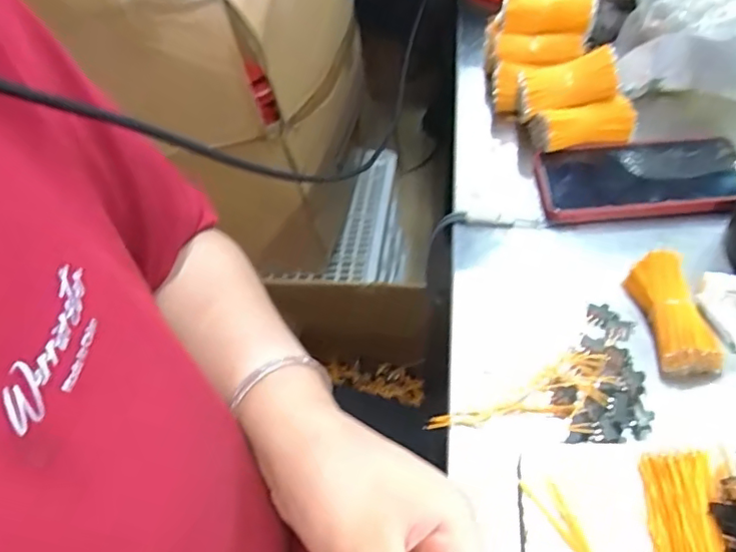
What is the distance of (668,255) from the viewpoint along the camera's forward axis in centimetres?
34.3

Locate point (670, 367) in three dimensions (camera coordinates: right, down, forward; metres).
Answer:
(0.183, 0.056, 0.314)

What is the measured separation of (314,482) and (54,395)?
101mm

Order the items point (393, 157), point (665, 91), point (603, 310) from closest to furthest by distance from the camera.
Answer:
point (603, 310) < point (665, 91) < point (393, 157)

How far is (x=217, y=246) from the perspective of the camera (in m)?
0.427

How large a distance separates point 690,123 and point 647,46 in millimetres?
103

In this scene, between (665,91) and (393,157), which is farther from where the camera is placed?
(393,157)

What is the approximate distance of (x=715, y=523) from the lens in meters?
0.243

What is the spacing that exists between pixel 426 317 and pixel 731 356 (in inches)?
22.14

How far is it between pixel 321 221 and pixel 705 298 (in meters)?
0.660

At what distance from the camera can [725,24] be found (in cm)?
41.3

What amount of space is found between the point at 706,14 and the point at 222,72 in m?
0.505

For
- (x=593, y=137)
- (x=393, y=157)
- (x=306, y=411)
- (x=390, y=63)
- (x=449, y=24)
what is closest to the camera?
(x=306, y=411)

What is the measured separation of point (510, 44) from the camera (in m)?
0.486

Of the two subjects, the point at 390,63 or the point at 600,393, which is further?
the point at 390,63

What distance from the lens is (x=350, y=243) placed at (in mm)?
1022

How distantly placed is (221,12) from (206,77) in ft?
0.240

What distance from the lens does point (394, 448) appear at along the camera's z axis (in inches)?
10.66

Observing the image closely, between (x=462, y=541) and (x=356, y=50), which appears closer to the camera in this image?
(x=462, y=541)

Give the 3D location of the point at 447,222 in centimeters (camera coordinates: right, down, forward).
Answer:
(6.4, -4.2, 43.8)

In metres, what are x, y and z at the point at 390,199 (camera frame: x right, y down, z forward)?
(0.051, -0.156, 1.160)

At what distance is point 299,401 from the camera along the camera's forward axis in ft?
0.931

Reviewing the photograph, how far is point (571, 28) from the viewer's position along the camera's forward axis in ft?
1.537
